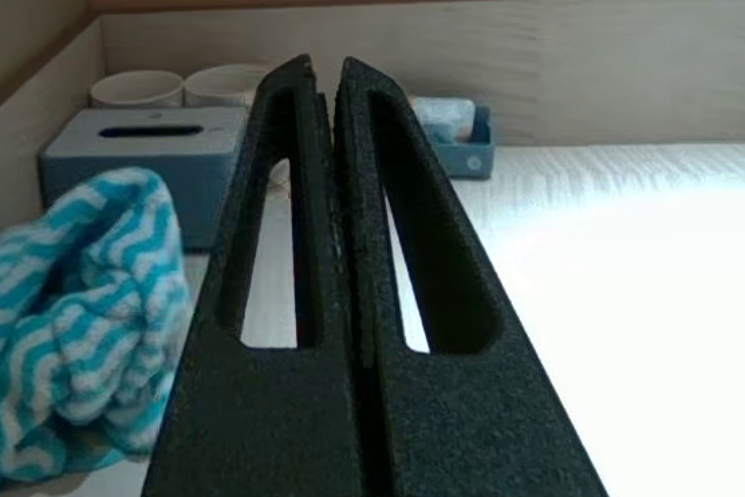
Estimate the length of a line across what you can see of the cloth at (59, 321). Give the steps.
Physical span ≈ 17.7 cm
Edges: (12, 484), (104, 172)
Span in pixels = √((104 − 12)² + (484 − 172)²) = 325 px
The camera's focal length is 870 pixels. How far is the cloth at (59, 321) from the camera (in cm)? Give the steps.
Depth = focal length × physical span ÷ span in pixels = 870 × 17.7 ÷ 325 = 47.4 cm
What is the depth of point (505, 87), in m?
0.84
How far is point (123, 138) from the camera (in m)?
0.71
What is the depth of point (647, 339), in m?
0.56
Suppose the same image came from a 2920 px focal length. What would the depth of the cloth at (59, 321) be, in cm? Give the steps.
Depth = focal length × physical span ÷ span in pixels = 2920 × 17.7 ÷ 325 = 159.0 cm
